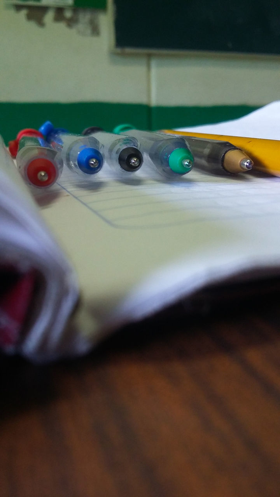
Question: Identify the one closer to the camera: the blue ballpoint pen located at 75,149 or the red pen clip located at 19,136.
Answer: Between the blue ballpoint pen located at 75,149 and the red pen clip located at 19,136, the one closer to the camera is the blue ballpoint pen.

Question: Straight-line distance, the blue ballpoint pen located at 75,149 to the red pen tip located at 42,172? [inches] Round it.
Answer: A string stretched from the blue ballpoint pen located at 75,149 to the red pen tip located at 42,172 would measure 1 inch.

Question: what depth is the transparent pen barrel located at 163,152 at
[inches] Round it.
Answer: The camera depth at the transparent pen barrel located at 163,152 is 6 inches.

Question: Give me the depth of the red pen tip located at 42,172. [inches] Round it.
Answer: The estimated depth of the red pen tip located at 42,172 from the camera is 5 inches.

